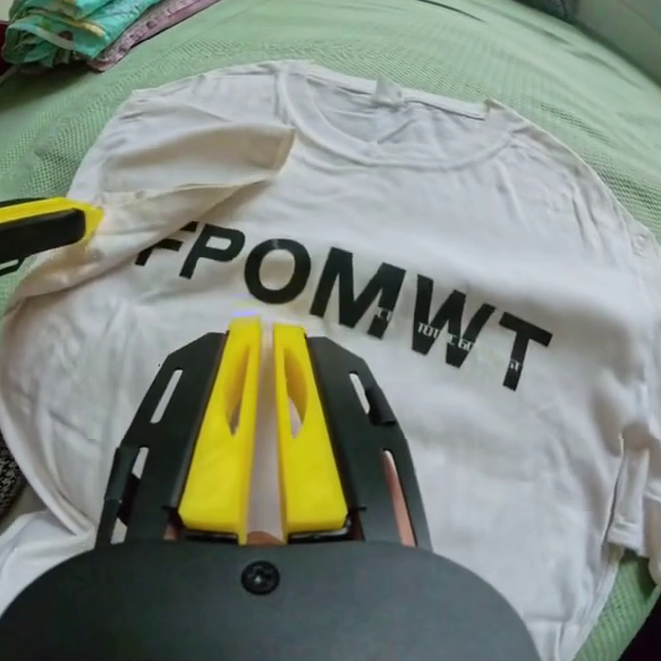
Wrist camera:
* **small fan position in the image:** Can't see any small fan.
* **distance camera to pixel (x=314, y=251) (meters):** 0.181
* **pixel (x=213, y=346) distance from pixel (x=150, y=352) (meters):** 0.100
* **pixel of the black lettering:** (x=357, y=294)
